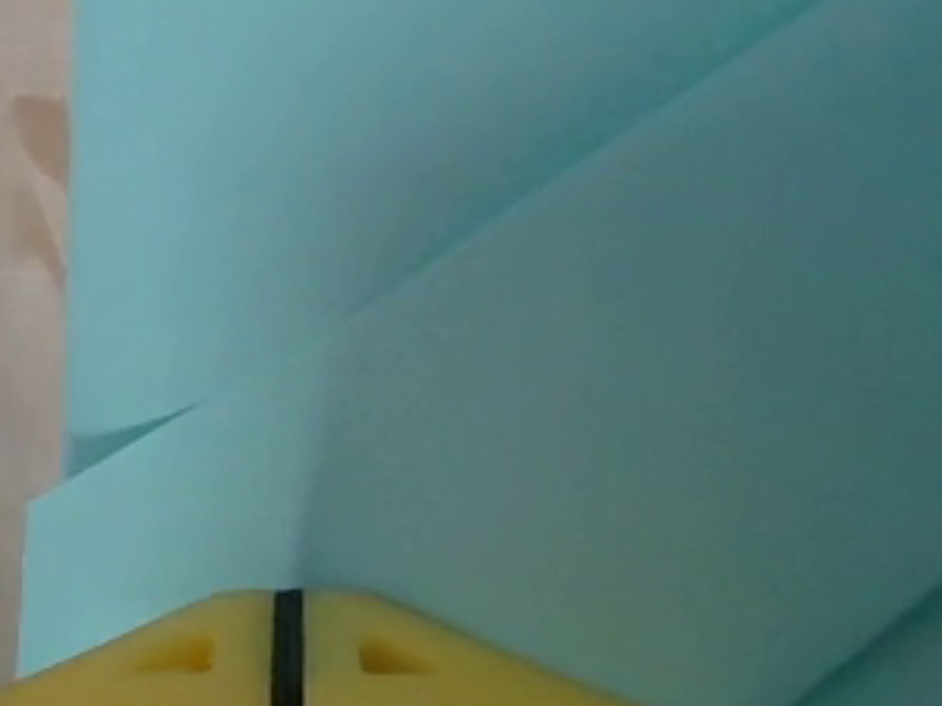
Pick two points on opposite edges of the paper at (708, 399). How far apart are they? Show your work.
Physical span ≈ 2.9 cm
Edge pixels: (580, 162), (848, 655)
Apparent span = sqrt((848 - 580)^2 + (655 - 162)^2) = 561 px
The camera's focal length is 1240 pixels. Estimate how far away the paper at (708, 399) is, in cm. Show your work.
Distance = focal length * physical span / apparent span = 1240 * 2.9 / 561 = 6.4 cm
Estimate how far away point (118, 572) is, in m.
0.107
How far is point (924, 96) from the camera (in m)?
0.056
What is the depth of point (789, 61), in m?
0.060
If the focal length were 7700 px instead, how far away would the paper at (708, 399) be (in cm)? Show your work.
Distance = focal length * physical span / apparent span = 7700 * 2.9 / 561 = 39.8 cm
